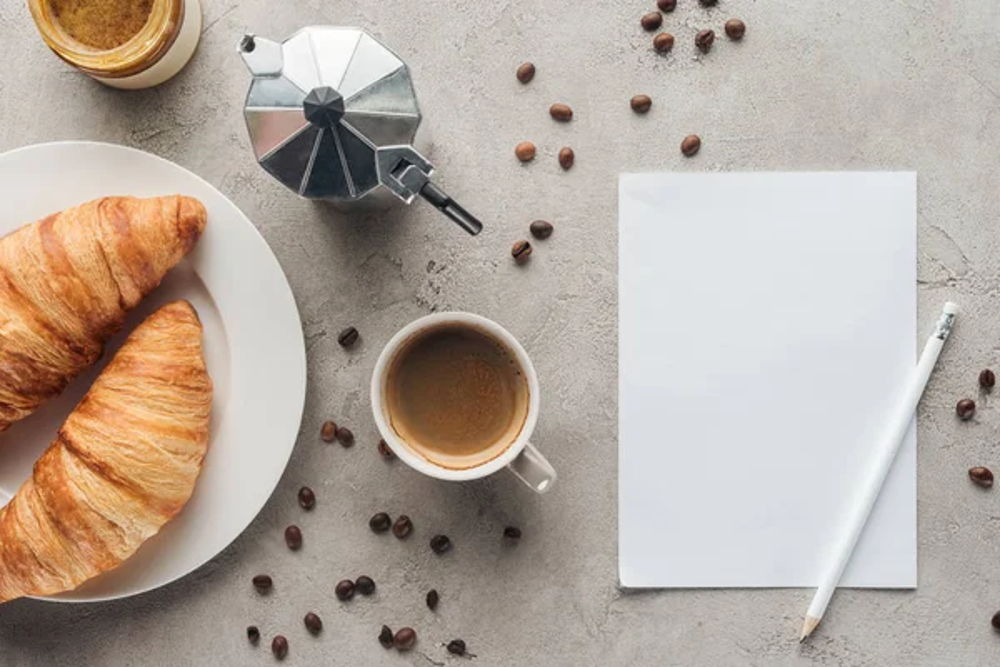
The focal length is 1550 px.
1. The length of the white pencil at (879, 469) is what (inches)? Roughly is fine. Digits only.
7
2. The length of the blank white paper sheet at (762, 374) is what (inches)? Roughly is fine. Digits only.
8
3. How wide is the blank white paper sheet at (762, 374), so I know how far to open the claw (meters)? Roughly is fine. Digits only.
0.14
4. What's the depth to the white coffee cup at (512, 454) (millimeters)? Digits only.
732
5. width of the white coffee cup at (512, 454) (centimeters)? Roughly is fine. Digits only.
8
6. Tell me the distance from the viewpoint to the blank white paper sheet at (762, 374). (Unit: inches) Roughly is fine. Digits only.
31
